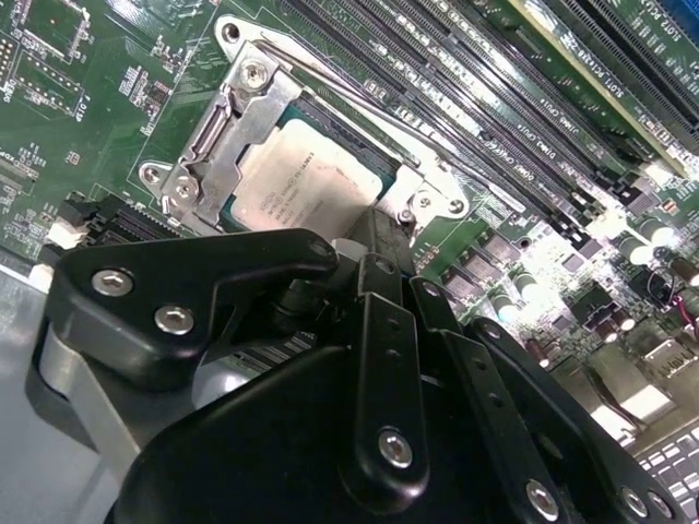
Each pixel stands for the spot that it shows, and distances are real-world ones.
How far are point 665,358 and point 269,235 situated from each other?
170mm

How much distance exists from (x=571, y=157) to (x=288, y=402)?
131 mm

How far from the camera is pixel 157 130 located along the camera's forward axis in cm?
14.8

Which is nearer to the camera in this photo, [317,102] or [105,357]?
[105,357]

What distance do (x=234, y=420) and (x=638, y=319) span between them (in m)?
0.185

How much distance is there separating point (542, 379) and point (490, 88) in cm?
9.1

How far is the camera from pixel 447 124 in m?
0.145

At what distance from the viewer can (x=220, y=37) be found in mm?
133

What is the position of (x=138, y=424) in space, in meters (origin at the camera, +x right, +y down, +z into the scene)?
(-0.032, 0.025, 0.066)

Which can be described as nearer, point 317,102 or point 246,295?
point 246,295

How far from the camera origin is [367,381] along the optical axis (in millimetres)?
76

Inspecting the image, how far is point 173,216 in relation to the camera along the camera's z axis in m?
0.159

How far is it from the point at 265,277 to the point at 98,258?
35 mm

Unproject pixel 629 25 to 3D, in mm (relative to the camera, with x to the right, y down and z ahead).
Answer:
(86, -72, 131)

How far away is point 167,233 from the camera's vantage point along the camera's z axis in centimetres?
16.6

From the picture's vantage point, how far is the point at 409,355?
0.290 feet

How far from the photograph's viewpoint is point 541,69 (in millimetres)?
137

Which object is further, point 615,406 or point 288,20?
point 615,406

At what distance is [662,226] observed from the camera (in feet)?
0.512

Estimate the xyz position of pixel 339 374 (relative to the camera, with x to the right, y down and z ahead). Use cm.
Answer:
(-0.2, 2.3, 8.5)

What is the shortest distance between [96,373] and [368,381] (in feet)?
0.147

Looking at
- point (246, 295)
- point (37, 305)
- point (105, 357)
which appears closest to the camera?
point (105, 357)

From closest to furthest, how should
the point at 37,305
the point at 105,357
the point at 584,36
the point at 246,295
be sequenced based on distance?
1. the point at 105,357
2. the point at 246,295
3. the point at 584,36
4. the point at 37,305
